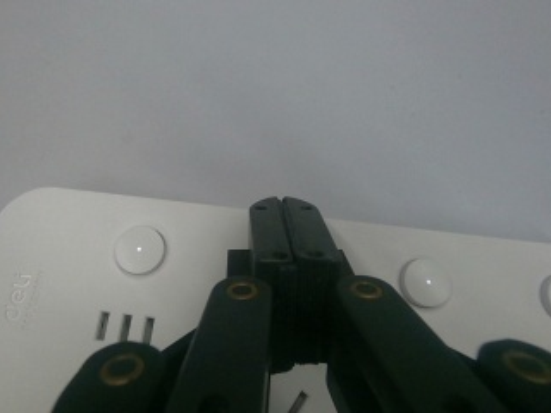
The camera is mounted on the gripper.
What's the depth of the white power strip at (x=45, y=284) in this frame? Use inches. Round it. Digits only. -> 4
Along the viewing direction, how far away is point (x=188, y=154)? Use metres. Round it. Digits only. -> 0.15
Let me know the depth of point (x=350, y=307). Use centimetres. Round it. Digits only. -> 7
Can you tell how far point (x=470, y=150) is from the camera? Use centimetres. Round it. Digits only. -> 17
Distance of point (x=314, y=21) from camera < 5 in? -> nope
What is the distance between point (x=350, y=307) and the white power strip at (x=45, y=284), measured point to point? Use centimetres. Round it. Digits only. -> 9
